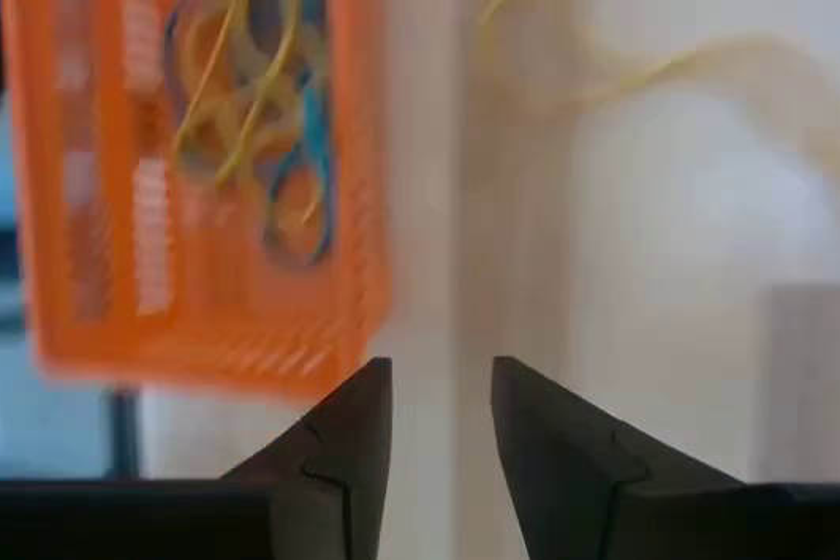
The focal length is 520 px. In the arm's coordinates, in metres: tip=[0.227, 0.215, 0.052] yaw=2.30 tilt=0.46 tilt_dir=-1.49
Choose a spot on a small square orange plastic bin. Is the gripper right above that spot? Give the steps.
Small square orange plastic bin: pixel (165, 306)
Where the gripper would land: (498, 330)
Offset right in the image ≈ -0.125 m
Offset up in the image ≈ 0.004 m
Image right, in the arm's axes = (cos(yaw), sin(yaw)) = (cos(2.30), sin(2.30)) = (-0.666, 0.746)
Image up, in the arm's axes = (-sin(yaw), cos(yaw)) = (-0.746, -0.666)
Move = offset right × image right + offset up × image up = -0.125 × (-0.666, 0.746) + 0.004 × (-0.746, -0.666) = (0.080, -0.096) m
Goal = tip + move = (0.227, 0.215) + (0.080, -0.096) = (0.307, 0.119) m
Distance to move = √(0.080² + (-0.096)²) = 0.125 m
Lined up (within 0.02 m)? 0.125 ≥ 0.02, so no
